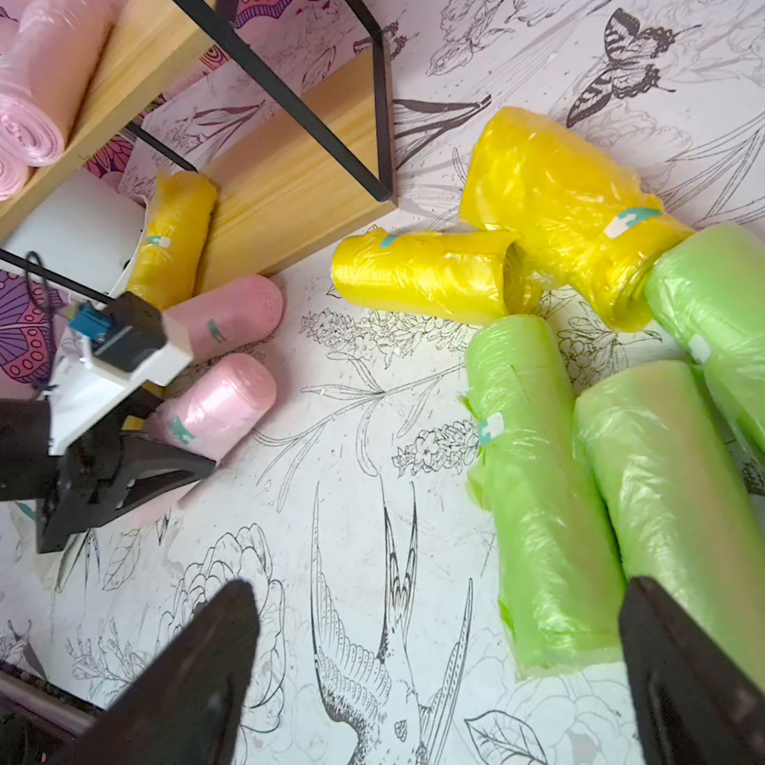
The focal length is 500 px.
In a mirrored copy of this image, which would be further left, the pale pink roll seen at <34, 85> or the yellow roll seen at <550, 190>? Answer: The yellow roll.
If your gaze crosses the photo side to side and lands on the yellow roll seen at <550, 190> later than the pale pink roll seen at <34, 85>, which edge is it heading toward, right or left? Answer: Right.
